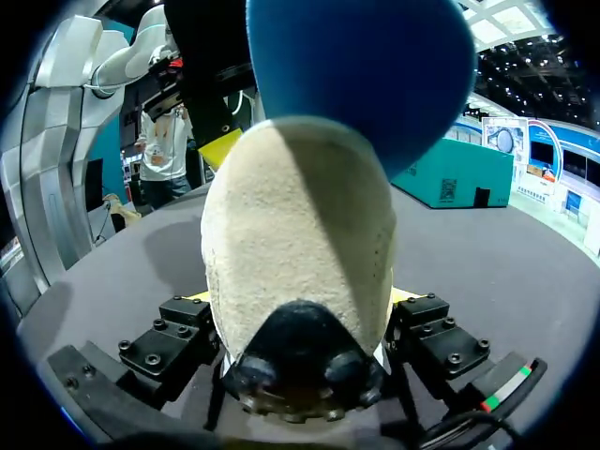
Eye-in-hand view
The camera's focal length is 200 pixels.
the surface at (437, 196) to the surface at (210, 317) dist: 39.6 cm
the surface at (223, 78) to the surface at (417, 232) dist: 28.2 cm
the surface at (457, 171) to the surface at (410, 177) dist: 13.0 cm
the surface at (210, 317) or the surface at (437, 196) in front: the surface at (210, 317)
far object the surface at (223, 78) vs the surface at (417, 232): the surface at (417, 232)
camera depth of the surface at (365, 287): 5.5 cm
